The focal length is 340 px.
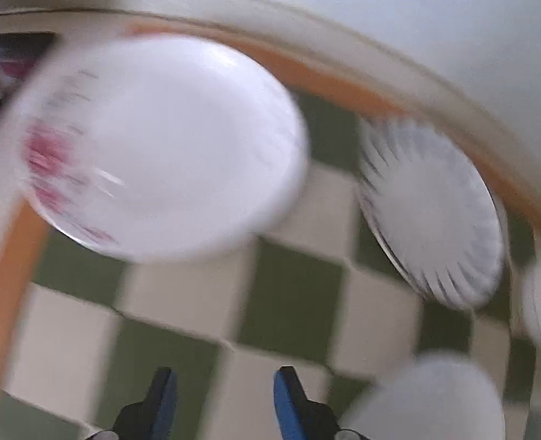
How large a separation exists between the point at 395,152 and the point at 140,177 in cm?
28.4

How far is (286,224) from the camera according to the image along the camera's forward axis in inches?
11.92

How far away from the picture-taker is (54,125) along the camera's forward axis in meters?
0.265

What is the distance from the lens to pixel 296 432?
0.076 m

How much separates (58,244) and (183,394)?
16.3 cm

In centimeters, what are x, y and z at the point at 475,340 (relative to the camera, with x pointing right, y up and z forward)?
(24.5, -12.4, 31.9)

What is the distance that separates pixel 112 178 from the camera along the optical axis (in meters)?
0.271

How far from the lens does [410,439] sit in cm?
22.9

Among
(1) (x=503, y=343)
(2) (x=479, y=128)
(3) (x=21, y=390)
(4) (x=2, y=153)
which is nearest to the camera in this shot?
(3) (x=21, y=390)

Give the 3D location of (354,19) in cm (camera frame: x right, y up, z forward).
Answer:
(10.8, 24.7, 34.6)

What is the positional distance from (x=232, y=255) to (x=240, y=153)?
99mm

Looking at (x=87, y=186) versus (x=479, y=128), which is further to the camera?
(x=479, y=128)

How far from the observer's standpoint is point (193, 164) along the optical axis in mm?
301

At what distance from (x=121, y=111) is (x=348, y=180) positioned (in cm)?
23.9

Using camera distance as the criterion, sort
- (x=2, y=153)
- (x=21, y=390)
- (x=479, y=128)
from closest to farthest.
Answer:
(x=21, y=390) < (x=2, y=153) < (x=479, y=128)

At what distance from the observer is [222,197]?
287mm

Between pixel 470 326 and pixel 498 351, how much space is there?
69 mm

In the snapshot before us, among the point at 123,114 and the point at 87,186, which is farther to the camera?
the point at 123,114

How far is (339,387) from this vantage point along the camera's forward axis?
0.256 metres

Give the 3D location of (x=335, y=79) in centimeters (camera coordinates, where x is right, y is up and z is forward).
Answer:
(8.8, 18.5, 40.5)

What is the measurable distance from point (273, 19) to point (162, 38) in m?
0.142

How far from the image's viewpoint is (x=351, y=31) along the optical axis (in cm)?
36.4
